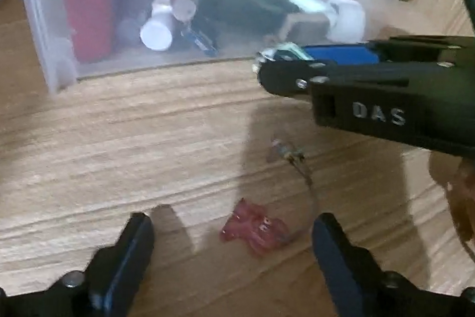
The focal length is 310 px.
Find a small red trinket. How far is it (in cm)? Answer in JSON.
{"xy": [254, 225], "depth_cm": 13.6}
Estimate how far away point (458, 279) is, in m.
0.13
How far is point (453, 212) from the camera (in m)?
0.16
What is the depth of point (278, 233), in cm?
13.7
